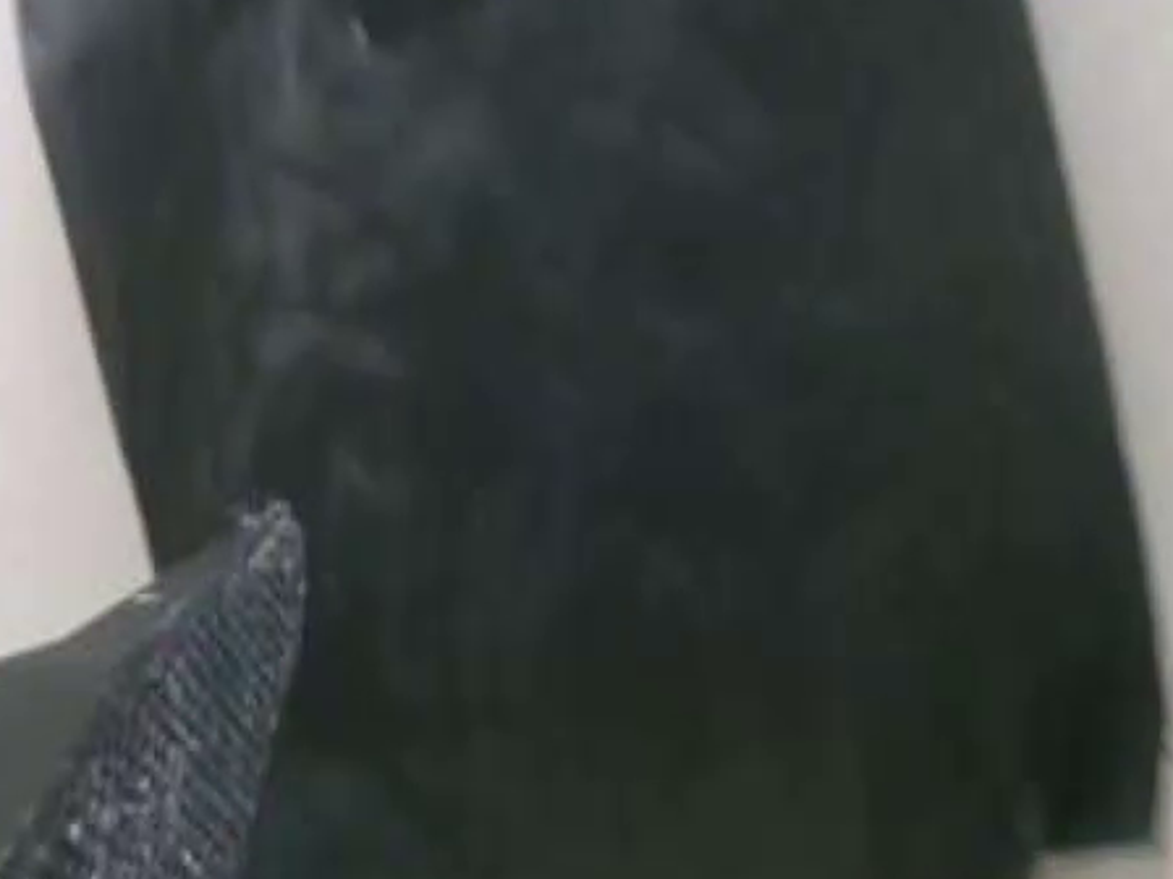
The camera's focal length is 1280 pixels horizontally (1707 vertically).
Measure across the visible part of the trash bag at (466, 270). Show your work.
Physical span ≈ 30.8 cm
Edge pixels: (97, 348), (1053, 149)
Span in pixels = √((1053 - 97)² + (348 - 149)²) = 976 px
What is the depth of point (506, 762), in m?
0.414
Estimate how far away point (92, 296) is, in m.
0.418
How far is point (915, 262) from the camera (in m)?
0.351
